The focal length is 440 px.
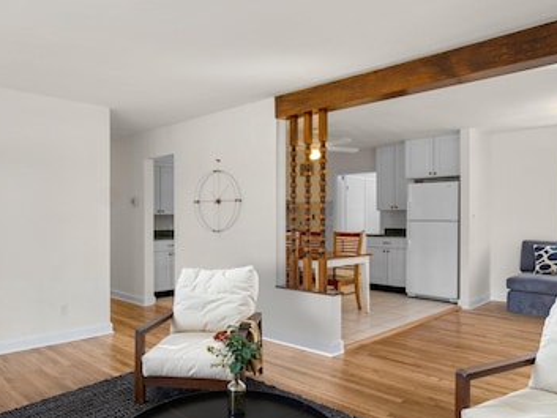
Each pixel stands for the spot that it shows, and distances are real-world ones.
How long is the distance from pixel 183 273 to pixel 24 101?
2442 millimetres

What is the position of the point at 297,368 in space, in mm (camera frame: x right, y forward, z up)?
(159, 3755, -1369)

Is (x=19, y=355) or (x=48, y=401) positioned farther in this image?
(x=19, y=355)

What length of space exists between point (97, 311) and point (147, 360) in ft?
7.51

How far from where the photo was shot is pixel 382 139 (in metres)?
7.17

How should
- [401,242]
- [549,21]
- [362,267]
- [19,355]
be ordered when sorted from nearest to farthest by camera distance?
[549,21]
[19,355]
[362,267]
[401,242]

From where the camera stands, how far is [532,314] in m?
5.66

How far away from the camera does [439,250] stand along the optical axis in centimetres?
658

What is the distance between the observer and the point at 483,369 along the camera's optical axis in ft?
7.19

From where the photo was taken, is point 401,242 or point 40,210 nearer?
point 40,210

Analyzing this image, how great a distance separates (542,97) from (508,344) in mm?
2546

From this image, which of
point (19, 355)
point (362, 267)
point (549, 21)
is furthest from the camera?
point (362, 267)

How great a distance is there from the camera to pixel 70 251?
15.4 feet

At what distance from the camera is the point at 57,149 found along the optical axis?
4.61 metres

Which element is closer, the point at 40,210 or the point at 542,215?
the point at 40,210

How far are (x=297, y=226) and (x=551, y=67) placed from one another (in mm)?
2577

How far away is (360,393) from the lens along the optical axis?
323 centimetres

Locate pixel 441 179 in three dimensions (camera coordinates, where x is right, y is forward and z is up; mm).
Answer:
(2468, 6810, 445)

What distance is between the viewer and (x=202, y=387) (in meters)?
2.85

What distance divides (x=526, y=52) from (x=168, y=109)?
11.8 feet

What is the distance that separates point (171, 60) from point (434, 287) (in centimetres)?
503

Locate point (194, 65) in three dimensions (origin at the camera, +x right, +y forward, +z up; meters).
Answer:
(-0.68, 3.64, 1.16)

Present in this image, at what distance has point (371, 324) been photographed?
522cm
